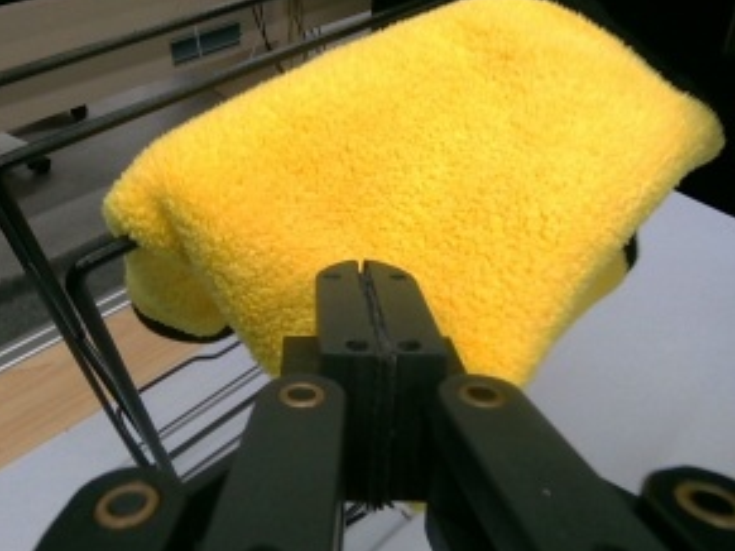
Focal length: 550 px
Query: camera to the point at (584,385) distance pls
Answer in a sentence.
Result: From where the picture was taken, the point at (584,385) is about 0.422m away.
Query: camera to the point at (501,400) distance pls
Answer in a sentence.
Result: From where the picture was taken, the point at (501,400) is about 0.068m away.
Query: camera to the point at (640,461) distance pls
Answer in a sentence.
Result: From where the picture was taken, the point at (640,461) is about 0.381m away.
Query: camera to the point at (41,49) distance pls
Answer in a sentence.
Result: From where the picture was taken, the point at (41,49) is about 1.129m away.
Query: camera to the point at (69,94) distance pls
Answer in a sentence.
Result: From where the picture was taken, the point at (69,94) is about 1.229m away.
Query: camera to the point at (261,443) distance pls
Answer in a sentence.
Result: From where the picture was taken, the point at (261,443) is about 0.059m away.
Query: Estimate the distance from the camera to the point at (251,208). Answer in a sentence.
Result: Relative to the camera, the point at (251,208) sits at a depth of 0.101m.
